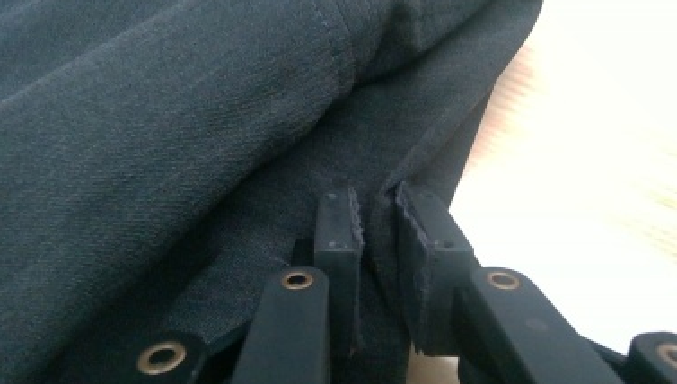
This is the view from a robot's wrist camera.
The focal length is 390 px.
What's the range from the camera to pixel (604, 334)? I need it in m. Answer: Depth: 0.100 m.
Which is more close to camera, pixel (290, 157) or pixel (518, 352)? Answer: Pixel (518, 352).
depth from camera for the garment at (378, 241)
I need it in m. Answer: It's 0.092 m away.
